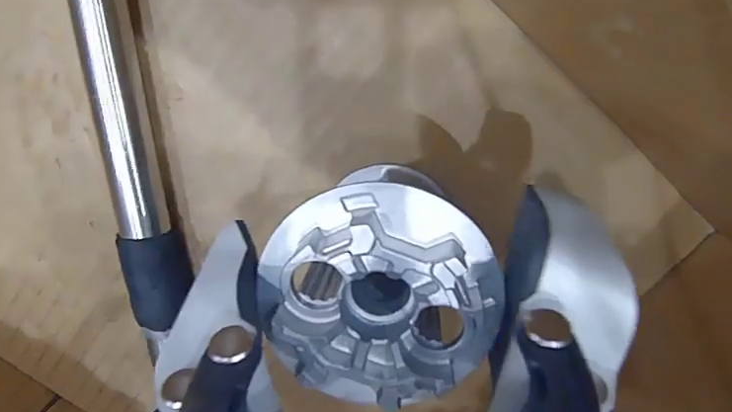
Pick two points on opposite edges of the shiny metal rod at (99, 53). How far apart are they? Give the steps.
Actual span ≈ 1.5 cm
Opposite edges: (80, 57), (134, 47)
Span in the image = √((134 - 80)² + (57 - 47)²) = 55 px
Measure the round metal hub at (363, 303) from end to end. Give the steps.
Actual span ≈ 5.4 cm
Opposite edges: (278, 355), (481, 232)
Span in the image = √((481 - 278)² + (355 - 232)²) = 237 px
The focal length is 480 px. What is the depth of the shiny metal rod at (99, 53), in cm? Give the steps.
Distance = focal length · actual span / span in the image = 480 · 1.5 / 55 = 13.1 cm
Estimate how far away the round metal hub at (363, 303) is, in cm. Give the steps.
Distance = focal length · actual span / span in the image = 480 · 5.4 / 237 = 10.9 cm
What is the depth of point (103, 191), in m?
0.162
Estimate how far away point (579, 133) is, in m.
0.152
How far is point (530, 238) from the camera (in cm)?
10.5
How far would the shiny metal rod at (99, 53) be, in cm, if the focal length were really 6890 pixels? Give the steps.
Distance = focal length · actual span / span in the image = 6890 · 1.5 / 55 = 187.9 cm
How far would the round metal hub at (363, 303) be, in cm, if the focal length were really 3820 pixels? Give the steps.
Distance = focal length · actual span / span in the image = 3820 · 5.4 / 237 = 87.0 cm
